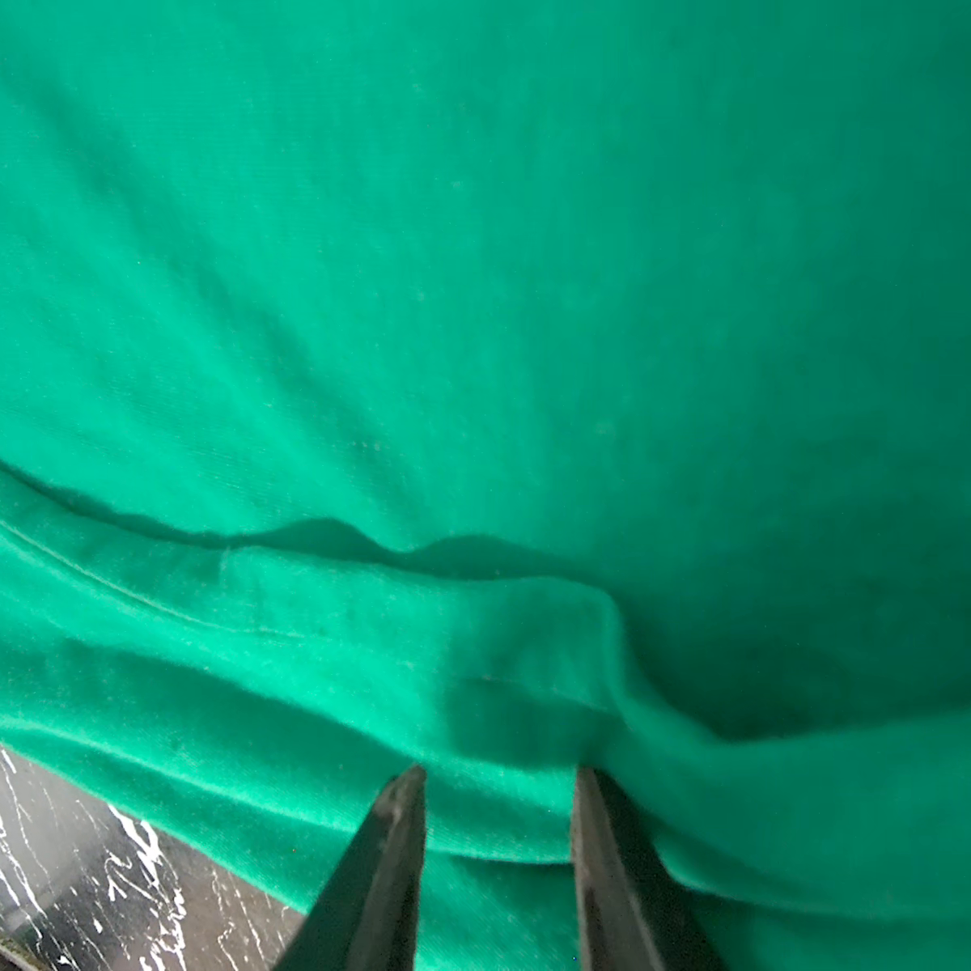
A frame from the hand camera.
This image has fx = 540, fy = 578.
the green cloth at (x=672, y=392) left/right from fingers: Right 2.3 cm.
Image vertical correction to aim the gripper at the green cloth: Up.
